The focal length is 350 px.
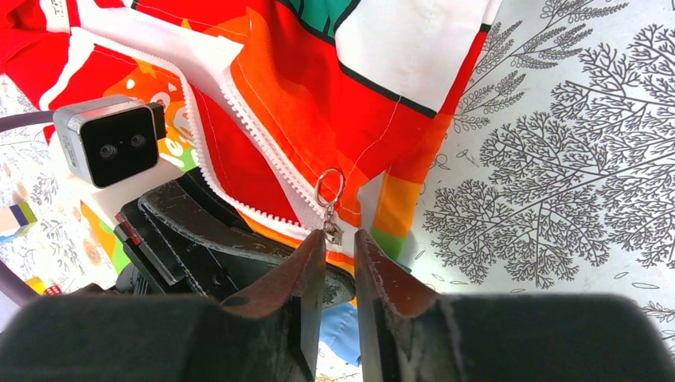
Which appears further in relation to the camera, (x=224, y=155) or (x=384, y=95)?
(x=224, y=155)

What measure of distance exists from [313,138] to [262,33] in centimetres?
5.6

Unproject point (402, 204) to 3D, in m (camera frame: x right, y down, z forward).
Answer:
(0.035, 0.005, 0.194)

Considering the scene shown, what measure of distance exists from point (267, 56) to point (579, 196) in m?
0.159

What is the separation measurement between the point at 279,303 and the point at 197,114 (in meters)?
0.174

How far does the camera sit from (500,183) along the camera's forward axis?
0.169 meters

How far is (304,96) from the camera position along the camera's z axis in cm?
17.3

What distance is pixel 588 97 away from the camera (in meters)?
0.141

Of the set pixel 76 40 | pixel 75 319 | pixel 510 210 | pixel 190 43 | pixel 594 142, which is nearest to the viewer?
pixel 75 319

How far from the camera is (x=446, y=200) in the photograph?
186 millimetres

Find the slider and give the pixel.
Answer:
[333, 231]

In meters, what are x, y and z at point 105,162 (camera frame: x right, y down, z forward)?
(-0.129, -0.018, 0.187)

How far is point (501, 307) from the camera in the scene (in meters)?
0.032

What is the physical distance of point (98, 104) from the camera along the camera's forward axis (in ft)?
0.613

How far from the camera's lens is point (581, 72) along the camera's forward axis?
0.140 metres

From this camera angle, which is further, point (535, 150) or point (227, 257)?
point (227, 257)

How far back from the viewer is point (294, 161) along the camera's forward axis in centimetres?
17.0

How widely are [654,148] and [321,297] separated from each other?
14.9cm
